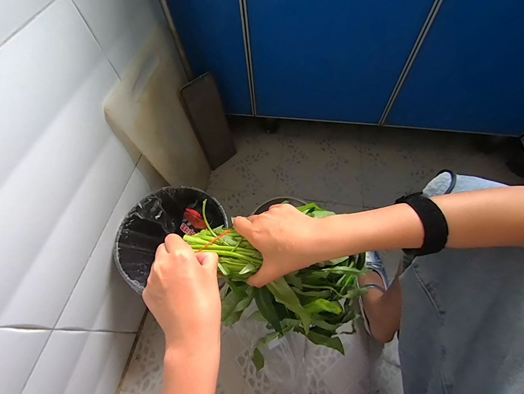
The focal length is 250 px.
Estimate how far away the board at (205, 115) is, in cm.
83.0
